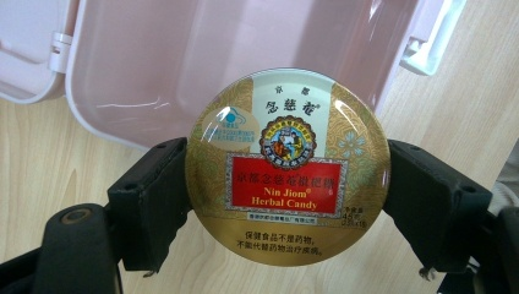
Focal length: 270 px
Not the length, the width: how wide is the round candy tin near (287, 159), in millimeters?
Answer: around 66 millimeters
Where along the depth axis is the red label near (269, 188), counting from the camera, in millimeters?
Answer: around 87 millimeters
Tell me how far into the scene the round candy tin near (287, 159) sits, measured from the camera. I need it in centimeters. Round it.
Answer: around 8 centimeters
